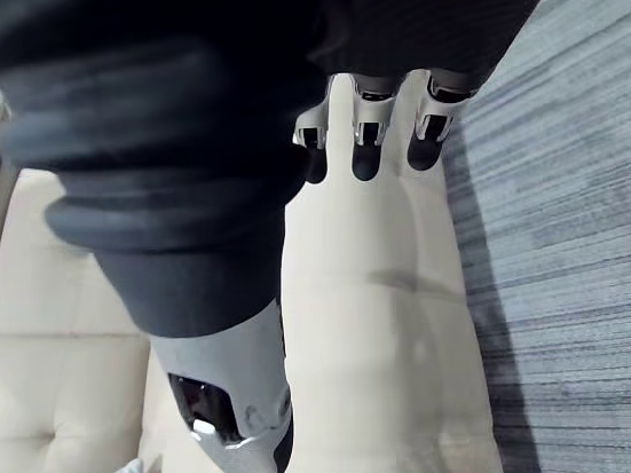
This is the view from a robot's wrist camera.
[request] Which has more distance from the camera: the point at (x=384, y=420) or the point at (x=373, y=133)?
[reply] The point at (x=384, y=420)
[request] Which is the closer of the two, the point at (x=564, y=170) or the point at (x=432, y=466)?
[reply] The point at (x=432, y=466)
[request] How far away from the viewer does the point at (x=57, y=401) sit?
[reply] Roughly 30.2 inches
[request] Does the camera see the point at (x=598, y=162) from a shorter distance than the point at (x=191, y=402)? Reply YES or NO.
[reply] NO
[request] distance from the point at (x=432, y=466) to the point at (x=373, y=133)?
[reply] Roughly 15.7 inches
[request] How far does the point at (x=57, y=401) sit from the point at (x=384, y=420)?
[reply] Roughly 30.7 inches
